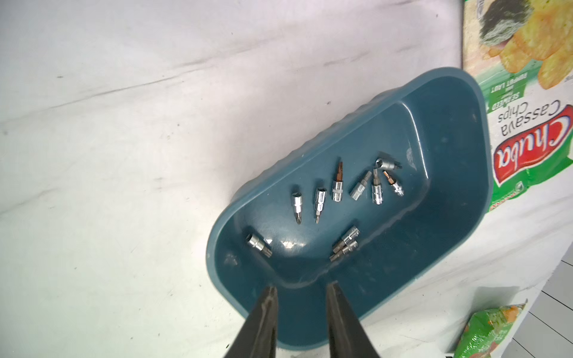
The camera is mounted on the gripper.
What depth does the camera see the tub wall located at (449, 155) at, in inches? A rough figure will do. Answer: ~8 in
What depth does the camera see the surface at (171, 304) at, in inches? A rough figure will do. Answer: ~8 in
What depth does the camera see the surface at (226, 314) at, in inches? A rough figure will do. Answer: ~9 in
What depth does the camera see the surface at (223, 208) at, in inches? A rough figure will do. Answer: ~8 in
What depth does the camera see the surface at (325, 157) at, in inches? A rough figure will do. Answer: ~8 in
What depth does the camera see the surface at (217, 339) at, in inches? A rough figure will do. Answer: ~10 in
